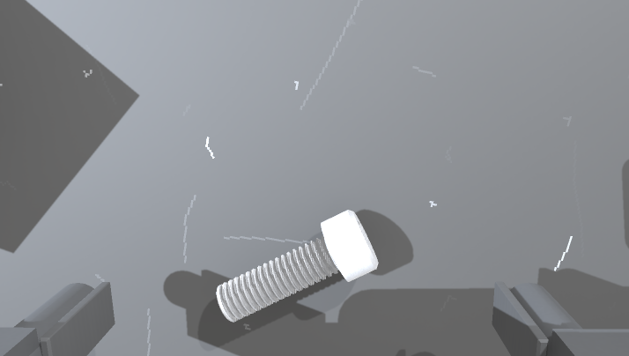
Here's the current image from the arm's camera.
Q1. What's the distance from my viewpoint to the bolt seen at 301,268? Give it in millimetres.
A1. Its depth is about 130 mm.

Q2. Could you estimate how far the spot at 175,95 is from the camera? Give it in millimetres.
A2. The spot at 175,95 sits about 133 mm away.

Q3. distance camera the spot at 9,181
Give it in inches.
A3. Somewhere near 5.5 in.

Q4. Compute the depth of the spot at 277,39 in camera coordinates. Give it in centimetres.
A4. It's 13.0 cm away.

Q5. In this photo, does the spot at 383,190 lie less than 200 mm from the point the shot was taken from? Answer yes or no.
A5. Yes.

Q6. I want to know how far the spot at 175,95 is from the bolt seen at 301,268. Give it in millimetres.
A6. Straight line: 61 mm.

